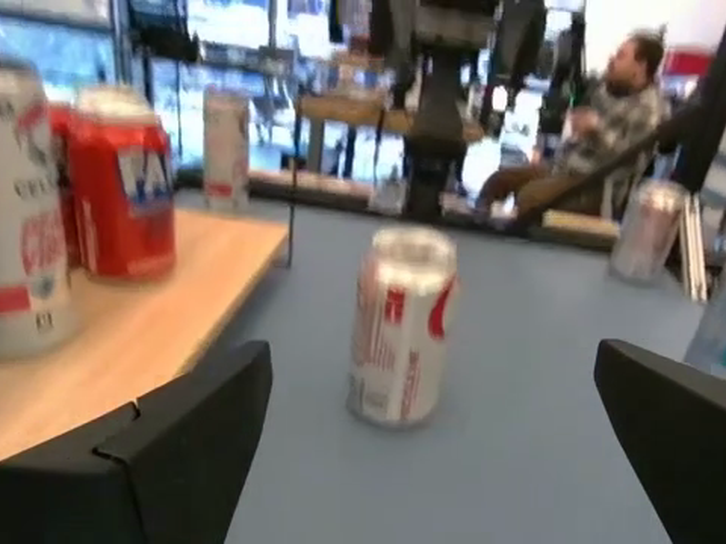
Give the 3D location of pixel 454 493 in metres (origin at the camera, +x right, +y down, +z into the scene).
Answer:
(0.056, 0.136, 0.295)

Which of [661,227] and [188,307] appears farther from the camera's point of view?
[661,227]

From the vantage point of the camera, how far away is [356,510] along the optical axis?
276 millimetres

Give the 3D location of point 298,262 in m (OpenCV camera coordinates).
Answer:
(-0.075, -0.011, 0.581)

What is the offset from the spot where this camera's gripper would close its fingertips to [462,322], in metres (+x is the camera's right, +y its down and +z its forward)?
(0.085, 0.031, 0.384)

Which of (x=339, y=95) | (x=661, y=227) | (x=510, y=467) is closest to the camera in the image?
(x=510, y=467)

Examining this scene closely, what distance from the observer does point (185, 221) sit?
0.524 metres

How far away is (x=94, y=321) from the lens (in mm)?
337

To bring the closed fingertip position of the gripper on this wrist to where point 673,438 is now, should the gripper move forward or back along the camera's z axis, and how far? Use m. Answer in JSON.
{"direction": "back", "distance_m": 0.030}

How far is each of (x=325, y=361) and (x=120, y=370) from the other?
6.26 inches

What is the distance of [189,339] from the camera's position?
33.2 centimetres

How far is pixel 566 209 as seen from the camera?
2.440 ft

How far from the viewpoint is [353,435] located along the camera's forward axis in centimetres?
33.1

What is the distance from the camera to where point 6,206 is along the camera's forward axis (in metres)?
0.259

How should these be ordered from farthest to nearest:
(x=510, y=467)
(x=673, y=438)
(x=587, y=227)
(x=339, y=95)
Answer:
(x=339, y=95)
(x=587, y=227)
(x=510, y=467)
(x=673, y=438)

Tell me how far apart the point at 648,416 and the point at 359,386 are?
0.268 metres

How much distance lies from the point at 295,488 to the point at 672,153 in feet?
2.266

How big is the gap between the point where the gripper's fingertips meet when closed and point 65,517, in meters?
0.074

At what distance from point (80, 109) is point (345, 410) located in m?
0.283

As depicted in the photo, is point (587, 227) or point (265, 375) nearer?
point (265, 375)

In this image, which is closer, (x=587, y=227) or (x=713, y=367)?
(x=713, y=367)

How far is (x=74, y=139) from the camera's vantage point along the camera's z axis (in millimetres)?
352

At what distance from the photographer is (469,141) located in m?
0.688

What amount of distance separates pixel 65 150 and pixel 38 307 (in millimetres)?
145

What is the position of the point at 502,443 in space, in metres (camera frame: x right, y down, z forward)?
(0.099, 0.121, 0.338)

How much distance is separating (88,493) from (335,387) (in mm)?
331

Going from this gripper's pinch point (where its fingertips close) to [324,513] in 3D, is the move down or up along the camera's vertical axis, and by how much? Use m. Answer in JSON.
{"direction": "down", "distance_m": 0.115}
